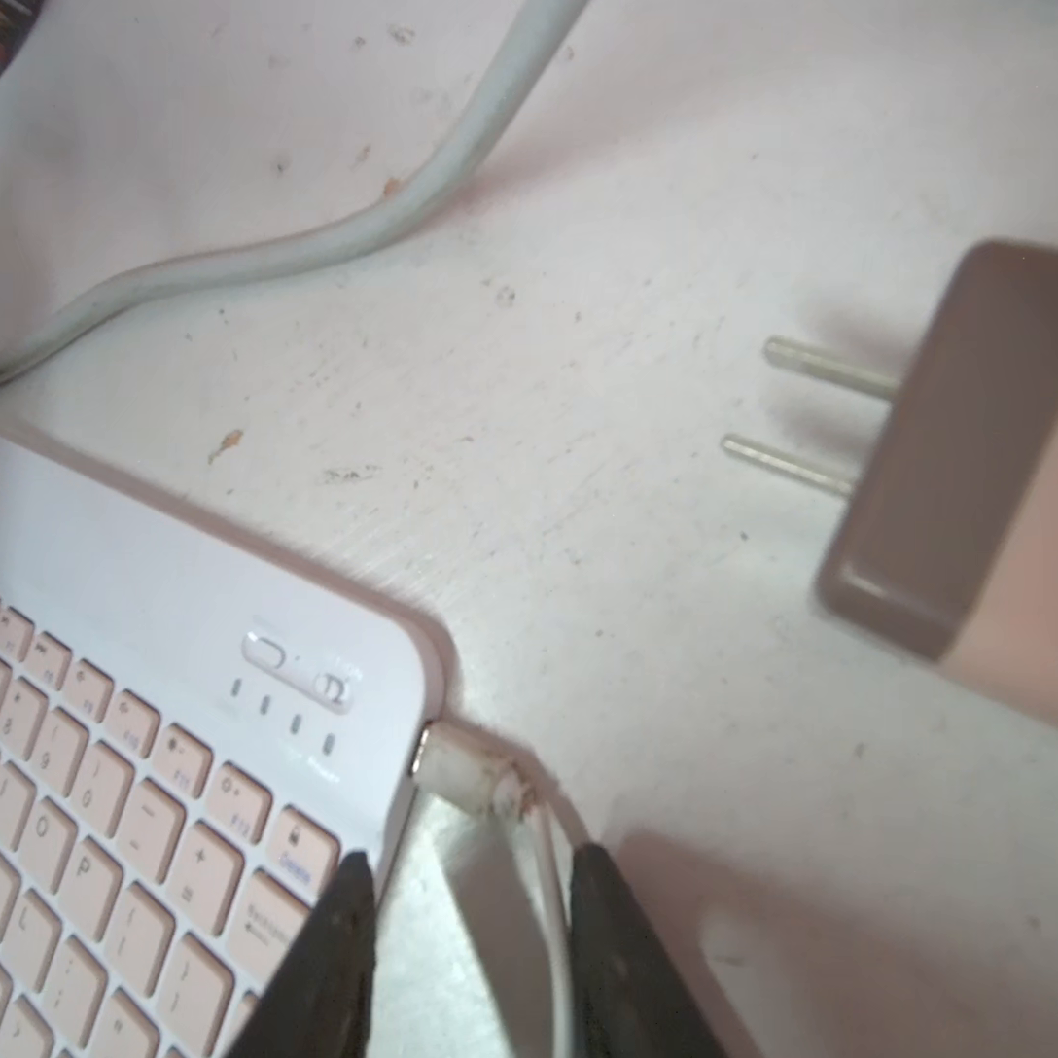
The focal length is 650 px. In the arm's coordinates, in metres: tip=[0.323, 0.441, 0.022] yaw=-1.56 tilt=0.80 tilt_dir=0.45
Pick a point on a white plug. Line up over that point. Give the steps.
White plug: at (465, 769)
Spot straight below the gripper: (500, 872)
Error right in the image ≈ -0.005 m
Error up in the image ≈ 0.014 m
Image right, in the arm's axes = (cos(yaw), sin(yaw)) = (cos(-1.56), sin(-1.56)) = (0.011, -1.000)
Image up, in the arm's axes = (-sin(yaw), cos(yaw)) = (1.000, 0.011)
Move = error right × image right + error up × image up = -0.005 × (0.011, -1.000) + 0.014 × (1.000, 0.011) = (0.014, 0.005) m
New position = tip + move = (0.323, 0.441) + (0.014, 0.005) = (0.337, 0.446) m
Distance to move = √(0.014² + 0.005²) = 0.015 m
Already lined up (within 0.02 m)? 0.015 < 0.02, so yes
